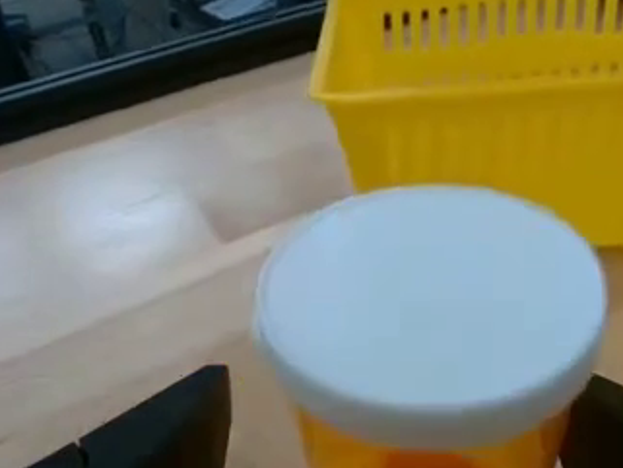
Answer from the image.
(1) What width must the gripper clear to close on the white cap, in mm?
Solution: 40 mm
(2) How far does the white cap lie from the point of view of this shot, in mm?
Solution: 75 mm
